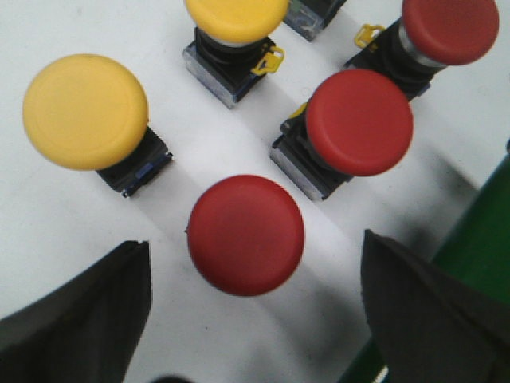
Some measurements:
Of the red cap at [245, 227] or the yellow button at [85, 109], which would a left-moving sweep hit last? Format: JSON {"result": "the yellow button"}
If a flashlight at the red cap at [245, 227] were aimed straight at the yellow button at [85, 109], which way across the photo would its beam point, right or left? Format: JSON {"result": "left"}
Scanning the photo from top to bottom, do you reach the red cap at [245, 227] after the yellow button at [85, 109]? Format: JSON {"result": "yes"}
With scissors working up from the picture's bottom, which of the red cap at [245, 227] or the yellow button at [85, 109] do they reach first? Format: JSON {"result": "the red cap"}
